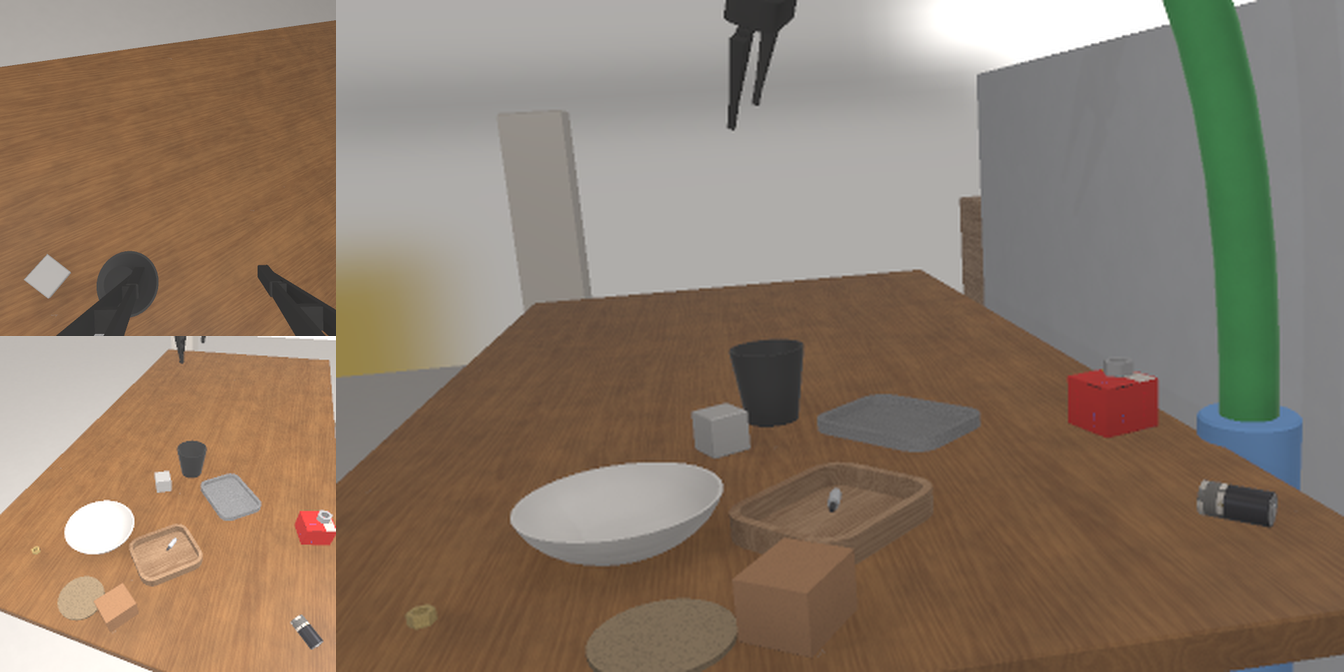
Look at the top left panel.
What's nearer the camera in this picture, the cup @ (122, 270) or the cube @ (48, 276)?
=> The cube.
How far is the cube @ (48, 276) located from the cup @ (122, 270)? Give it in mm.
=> 111 mm.
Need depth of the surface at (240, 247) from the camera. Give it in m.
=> 0.523 m.
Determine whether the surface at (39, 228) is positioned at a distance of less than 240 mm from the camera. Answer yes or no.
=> No.
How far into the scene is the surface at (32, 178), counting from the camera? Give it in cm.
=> 46.5 cm.
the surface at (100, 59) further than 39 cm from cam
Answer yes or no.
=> Yes.
